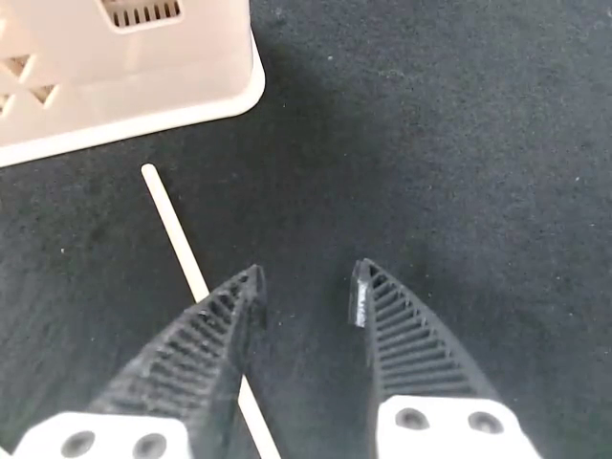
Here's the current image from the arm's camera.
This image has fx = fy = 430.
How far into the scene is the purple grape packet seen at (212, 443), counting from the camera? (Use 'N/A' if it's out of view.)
N/A

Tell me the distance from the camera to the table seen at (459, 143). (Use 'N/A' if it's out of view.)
~19cm

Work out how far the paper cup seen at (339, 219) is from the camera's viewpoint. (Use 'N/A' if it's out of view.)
N/A

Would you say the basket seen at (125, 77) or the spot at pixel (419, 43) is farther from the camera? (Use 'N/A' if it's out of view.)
The spot at pixel (419, 43)

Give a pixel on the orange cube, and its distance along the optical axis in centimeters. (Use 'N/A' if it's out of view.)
N/A

